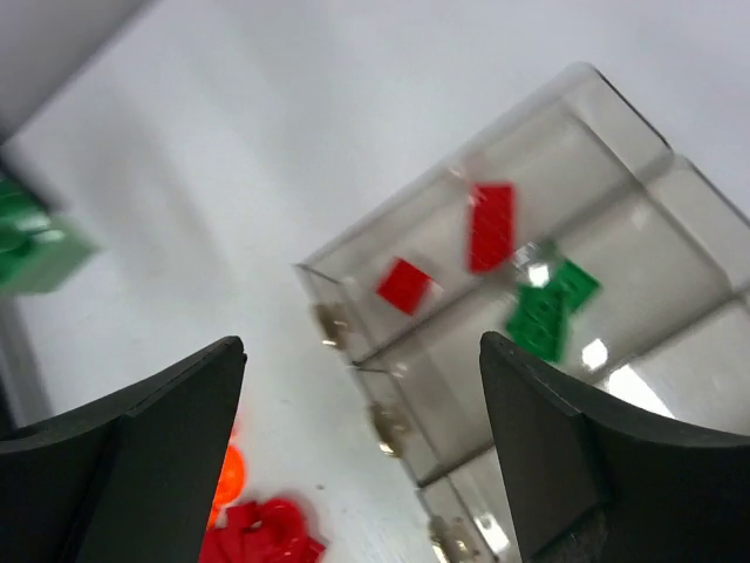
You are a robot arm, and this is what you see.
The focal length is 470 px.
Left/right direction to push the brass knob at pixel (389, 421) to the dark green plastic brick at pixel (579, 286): right.
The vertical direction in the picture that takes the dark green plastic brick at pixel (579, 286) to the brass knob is down.
